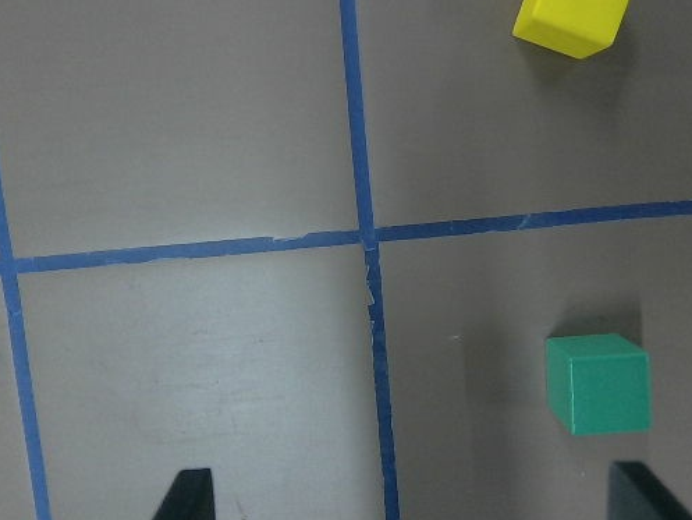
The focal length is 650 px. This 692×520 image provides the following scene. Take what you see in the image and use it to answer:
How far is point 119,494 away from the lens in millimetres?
451

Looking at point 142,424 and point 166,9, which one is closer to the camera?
point 166,9

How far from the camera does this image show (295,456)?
0.447 meters

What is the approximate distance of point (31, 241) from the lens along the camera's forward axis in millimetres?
426

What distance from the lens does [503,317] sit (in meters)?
0.434

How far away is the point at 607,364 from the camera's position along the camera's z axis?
38.7cm

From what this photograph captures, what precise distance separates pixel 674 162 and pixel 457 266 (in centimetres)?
15.8

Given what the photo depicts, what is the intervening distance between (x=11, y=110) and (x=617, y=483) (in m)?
0.413

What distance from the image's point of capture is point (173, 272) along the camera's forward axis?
0.430m

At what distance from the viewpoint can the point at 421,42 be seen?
410 millimetres

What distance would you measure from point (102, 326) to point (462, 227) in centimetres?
24.9

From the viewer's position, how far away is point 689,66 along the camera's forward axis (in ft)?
1.351

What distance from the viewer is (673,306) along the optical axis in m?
0.434

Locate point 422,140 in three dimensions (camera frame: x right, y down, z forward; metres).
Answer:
(0.050, -0.078, 0.418)

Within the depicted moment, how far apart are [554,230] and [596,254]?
0.107 feet

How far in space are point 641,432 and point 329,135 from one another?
295 millimetres

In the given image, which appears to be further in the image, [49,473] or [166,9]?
[49,473]

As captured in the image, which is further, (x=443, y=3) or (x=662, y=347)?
(x=662, y=347)

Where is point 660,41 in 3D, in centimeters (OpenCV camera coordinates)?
(20.3, -14.1, 41.0)

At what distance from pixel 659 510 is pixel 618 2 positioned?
1.046ft

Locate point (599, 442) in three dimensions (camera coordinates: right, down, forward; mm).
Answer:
(175, 126, 447)
